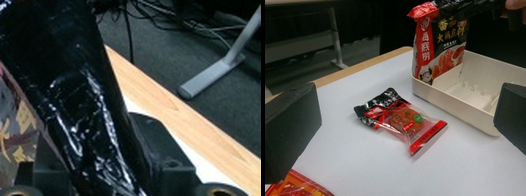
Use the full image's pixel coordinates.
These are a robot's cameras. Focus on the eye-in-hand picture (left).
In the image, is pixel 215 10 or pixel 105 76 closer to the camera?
pixel 105 76

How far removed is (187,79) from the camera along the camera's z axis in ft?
5.341

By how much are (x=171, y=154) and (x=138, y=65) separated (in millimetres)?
1509

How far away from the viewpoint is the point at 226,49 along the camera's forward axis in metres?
1.918

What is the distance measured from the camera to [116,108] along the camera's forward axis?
82 millimetres

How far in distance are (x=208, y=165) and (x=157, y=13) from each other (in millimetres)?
1689

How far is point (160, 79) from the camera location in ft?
5.146

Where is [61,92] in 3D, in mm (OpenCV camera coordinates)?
(-17, -1, 81)

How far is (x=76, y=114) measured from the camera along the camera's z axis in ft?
0.258

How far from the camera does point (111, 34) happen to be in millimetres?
1693

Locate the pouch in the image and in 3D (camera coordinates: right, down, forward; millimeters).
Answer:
(41,62), at (-22, -9, 84)

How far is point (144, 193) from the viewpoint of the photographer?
0.243 ft

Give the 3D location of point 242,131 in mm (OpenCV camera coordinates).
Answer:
(447, 142, 1492)

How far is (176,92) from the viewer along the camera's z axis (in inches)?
60.50

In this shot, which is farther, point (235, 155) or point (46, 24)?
point (235, 155)

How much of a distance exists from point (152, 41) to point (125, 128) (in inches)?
66.97

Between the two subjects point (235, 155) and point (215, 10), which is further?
point (215, 10)

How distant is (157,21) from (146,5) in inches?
5.60
